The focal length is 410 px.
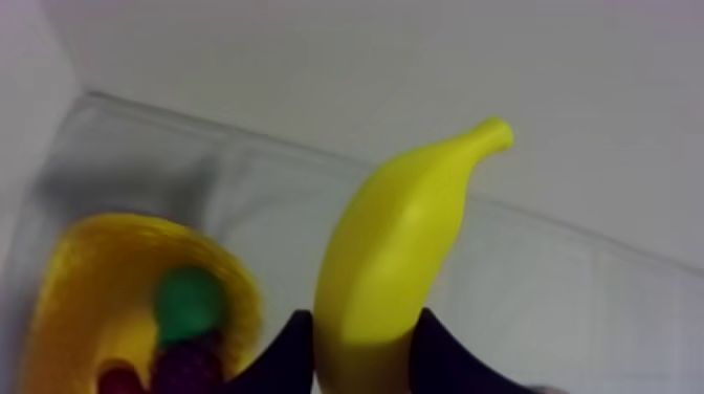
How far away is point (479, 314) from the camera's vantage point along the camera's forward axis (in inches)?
18.10

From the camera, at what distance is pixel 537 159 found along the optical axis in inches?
15.97

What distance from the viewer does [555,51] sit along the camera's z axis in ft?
0.924

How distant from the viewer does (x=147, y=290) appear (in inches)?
14.12

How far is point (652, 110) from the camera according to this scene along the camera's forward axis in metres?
0.299

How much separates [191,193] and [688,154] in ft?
1.870

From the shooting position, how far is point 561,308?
0.482 metres

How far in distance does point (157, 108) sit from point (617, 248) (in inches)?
27.13

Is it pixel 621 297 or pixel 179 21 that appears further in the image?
pixel 621 297

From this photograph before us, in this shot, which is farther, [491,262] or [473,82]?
[491,262]

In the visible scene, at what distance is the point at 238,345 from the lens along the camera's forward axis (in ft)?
1.118

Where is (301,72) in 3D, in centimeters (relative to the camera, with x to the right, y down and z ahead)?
(-4.7, -11.9, 36.4)

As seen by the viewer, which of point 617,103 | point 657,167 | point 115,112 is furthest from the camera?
point 115,112

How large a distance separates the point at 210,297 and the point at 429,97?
10.70 inches

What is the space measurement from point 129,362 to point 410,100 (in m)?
0.389

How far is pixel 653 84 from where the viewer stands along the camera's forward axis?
0.273 meters

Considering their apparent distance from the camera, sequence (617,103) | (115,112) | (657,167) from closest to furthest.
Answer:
(617,103), (657,167), (115,112)

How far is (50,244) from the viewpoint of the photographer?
1.234 feet

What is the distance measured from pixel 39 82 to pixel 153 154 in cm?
17.5

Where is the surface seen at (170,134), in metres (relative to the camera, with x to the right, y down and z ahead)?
(-0.223, -0.081, 0.458)

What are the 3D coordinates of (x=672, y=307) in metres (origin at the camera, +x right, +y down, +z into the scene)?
(0.551, 0.184, 0.518)

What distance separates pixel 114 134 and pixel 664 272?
87.0 cm

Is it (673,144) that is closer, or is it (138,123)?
(673,144)
